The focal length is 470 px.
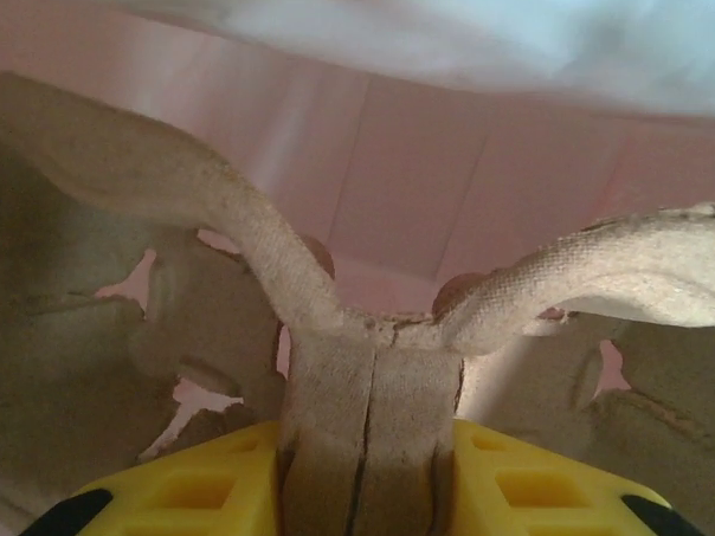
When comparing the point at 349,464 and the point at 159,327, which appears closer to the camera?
the point at 349,464

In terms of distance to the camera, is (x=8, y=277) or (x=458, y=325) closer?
(x=458, y=325)

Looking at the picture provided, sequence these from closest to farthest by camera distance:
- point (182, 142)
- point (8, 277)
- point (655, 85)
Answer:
point (182, 142)
point (8, 277)
point (655, 85)

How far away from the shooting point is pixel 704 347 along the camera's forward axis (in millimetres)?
110

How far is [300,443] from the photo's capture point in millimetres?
70

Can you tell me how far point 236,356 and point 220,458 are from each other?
3.4 cm

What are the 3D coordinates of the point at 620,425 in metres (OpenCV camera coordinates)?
(0.070, 0.042, 0.122)

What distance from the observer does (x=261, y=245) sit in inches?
2.50

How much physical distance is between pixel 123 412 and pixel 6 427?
0.02 meters

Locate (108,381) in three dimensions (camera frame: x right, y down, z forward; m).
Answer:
(-0.063, 0.029, 0.116)

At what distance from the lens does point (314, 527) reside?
0.07m

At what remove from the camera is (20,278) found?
0.10 meters

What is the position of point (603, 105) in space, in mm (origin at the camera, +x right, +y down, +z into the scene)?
(125, -82, 235)

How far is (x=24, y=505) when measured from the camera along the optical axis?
0.330 ft

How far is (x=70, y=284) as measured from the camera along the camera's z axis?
10.5cm

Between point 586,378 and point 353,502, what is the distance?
77mm

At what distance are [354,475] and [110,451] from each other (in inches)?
3.05

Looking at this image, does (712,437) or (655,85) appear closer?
(712,437)

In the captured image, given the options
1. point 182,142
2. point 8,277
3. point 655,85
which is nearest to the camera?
point 182,142

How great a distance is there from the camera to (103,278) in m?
0.11

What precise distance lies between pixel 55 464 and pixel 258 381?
0.171ft

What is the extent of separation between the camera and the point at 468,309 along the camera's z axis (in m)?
0.07

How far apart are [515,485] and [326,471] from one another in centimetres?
2.9
